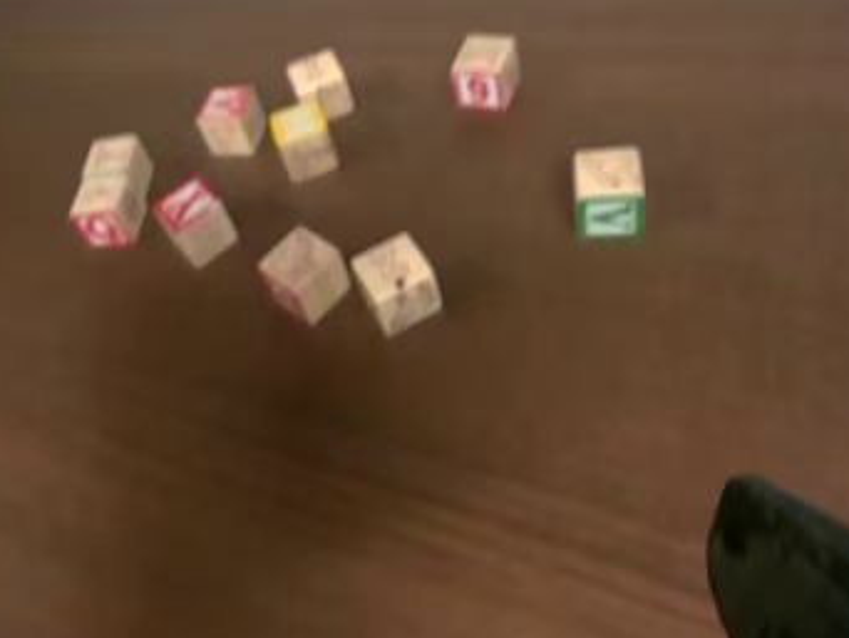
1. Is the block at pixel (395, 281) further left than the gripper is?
no
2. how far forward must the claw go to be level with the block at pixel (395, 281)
approximately 10.0 inches
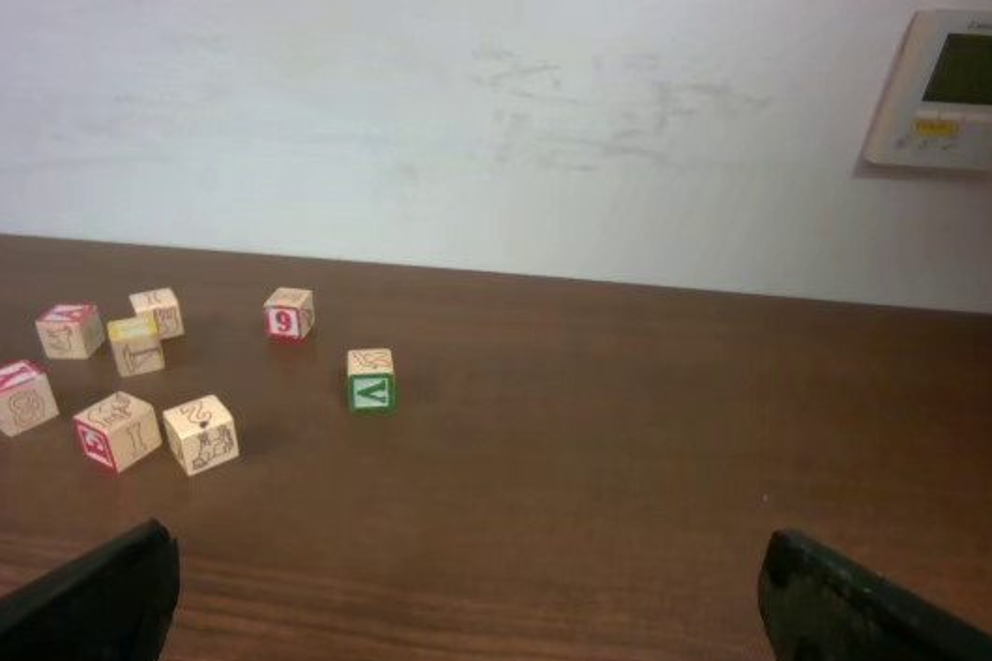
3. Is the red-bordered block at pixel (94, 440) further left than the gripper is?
yes
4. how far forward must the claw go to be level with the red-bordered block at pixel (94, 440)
approximately 8.3 inches
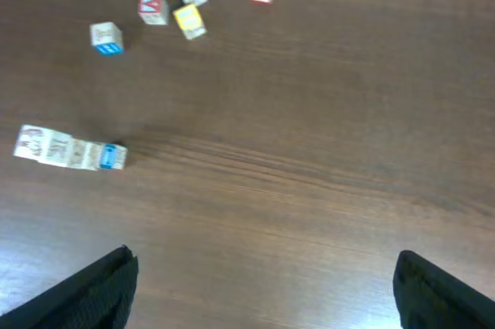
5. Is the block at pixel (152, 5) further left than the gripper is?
yes
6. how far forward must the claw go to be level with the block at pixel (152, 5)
approximately 16.4 inches
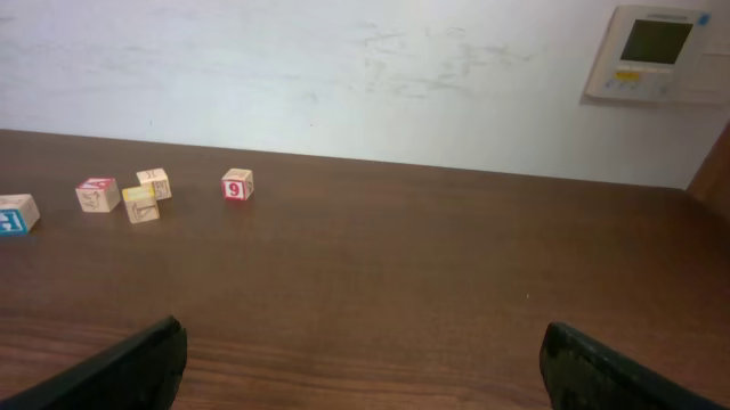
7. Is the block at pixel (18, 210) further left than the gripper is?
yes
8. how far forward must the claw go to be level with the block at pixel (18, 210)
approximately 10.3 inches
